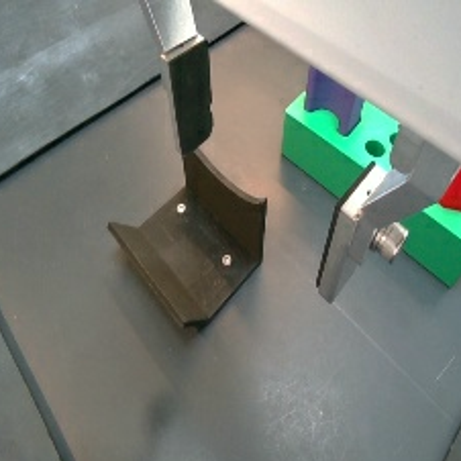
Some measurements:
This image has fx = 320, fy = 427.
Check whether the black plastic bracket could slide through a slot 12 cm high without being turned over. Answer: Yes
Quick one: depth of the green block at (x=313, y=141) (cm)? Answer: 37.2
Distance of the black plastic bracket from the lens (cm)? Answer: 34.6
